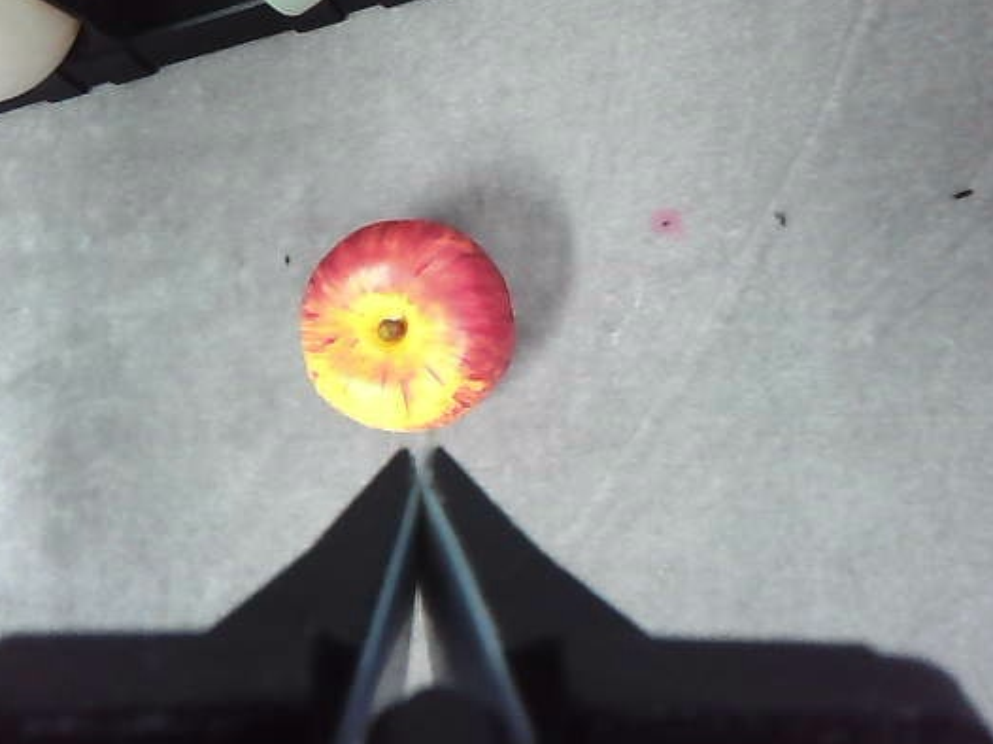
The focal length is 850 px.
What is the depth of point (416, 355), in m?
0.273
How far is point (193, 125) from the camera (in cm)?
39.9
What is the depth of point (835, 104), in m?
0.286
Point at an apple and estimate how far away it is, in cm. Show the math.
Location: (406, 316)
Edge pixels: (303, 337), (513, 311)
Apparent size = √((513 - 303)² + (337 - 311)²) = 212 px
Physical size ≈ 7.1 cm
Distance = focal length × physical size / apparent size = 850 × 7.1 / 212 = 28.5 cm
